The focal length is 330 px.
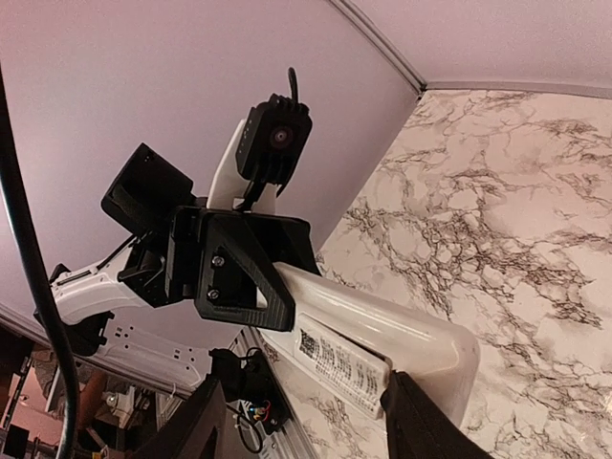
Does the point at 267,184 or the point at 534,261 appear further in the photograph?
the point at 534,261

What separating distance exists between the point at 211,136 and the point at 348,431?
1.943ft

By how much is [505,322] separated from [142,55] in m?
0.75

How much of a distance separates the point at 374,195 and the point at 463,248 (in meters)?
0.26

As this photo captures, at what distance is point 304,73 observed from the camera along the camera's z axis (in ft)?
2.19

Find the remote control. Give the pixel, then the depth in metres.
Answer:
(382,320), 0.109 metres

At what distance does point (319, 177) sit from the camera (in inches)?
29.49

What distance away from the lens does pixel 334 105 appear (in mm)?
713

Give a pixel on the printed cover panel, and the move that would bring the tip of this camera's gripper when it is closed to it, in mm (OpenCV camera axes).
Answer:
[339,363], offset (13, 1, 24)

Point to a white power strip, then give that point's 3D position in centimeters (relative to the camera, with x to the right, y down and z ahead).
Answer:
[406, 335], at (3.5, 3.5, 9.9)

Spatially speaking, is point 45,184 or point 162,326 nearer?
point 45,184

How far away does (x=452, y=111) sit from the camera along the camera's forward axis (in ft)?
1.95

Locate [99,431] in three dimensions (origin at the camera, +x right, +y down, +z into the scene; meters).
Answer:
(-2.038, 2.095, 2.505)

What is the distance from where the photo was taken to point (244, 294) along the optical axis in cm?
19.8

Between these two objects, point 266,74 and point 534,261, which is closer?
point 534,261

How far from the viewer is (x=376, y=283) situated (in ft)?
1.78

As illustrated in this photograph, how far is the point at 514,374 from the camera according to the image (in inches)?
11.51

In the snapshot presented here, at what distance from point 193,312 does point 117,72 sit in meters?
0.57

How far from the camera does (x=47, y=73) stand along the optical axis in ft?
1.55

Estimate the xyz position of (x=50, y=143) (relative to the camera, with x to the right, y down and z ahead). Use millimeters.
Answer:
(-499, -168, 519)
